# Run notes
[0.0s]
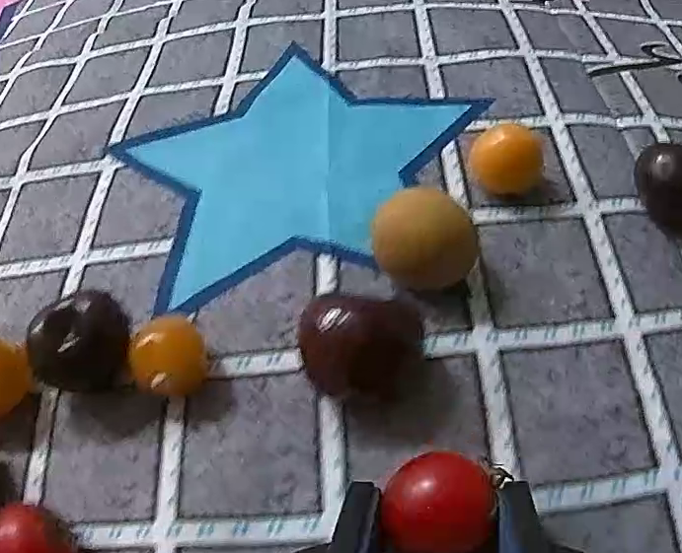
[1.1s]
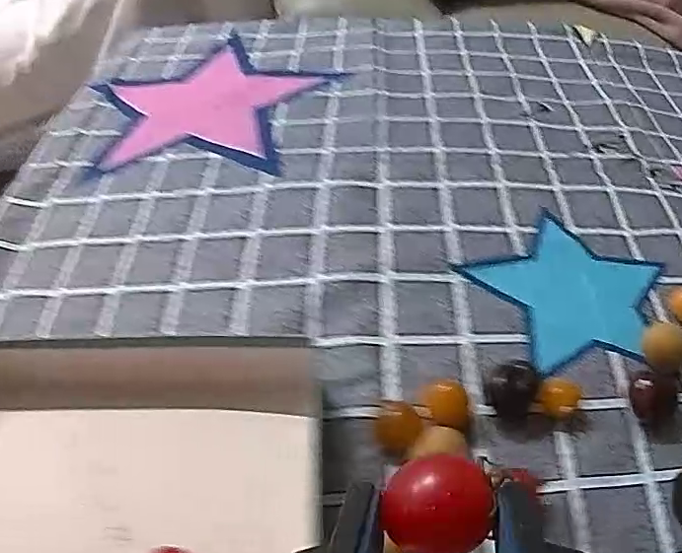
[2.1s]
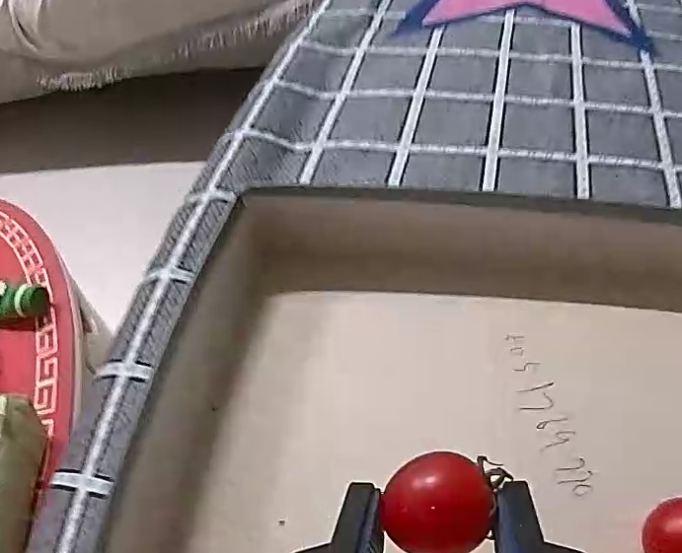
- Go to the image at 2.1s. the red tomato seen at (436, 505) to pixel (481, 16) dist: 31.7 cm.
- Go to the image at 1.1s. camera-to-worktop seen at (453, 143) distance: 43.2 cm.
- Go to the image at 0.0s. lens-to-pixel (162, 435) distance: 14.1 cm.
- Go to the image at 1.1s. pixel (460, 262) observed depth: 34.4 cm.
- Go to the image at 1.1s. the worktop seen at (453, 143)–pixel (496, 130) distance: 4.1 cm.
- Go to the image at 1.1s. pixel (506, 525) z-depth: 9.9 cm.
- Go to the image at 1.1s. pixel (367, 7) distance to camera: 80.1 cm.
